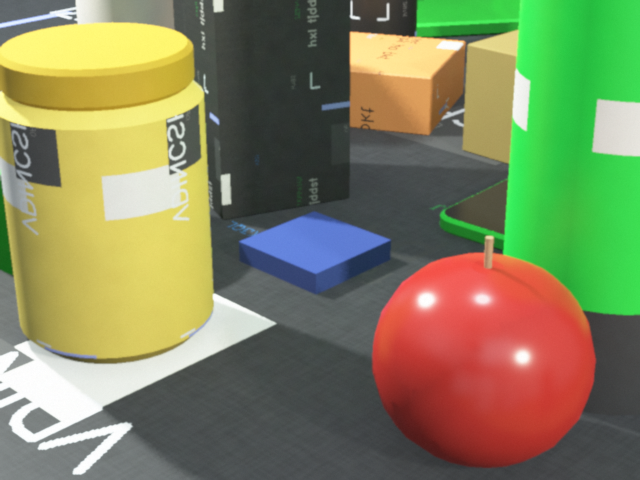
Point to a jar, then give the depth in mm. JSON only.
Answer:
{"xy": [106, 190], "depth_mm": 401}

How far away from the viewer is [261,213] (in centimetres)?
57.1

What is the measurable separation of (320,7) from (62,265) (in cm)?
19.8

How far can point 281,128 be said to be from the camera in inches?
21.92

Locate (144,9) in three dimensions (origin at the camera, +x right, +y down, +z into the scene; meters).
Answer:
(-0.097, -0.127, 0.630)

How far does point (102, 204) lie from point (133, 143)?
25 millimetres

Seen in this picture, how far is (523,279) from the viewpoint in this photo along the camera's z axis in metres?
0.35

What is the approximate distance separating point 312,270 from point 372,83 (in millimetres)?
220

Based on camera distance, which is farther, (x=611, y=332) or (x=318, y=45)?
(x=318, y=45)

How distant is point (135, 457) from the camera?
0.38m

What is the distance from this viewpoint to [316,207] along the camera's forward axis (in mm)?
578

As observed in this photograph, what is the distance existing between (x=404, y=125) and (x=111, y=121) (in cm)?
31.3

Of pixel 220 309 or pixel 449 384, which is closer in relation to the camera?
pixel 449 384

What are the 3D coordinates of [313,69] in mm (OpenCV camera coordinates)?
(-3, -82, 552)

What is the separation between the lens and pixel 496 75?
2.037 feet

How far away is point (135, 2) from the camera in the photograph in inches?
24.66

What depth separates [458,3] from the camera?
0.95 m

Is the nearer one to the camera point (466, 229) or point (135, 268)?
point (135, 268)
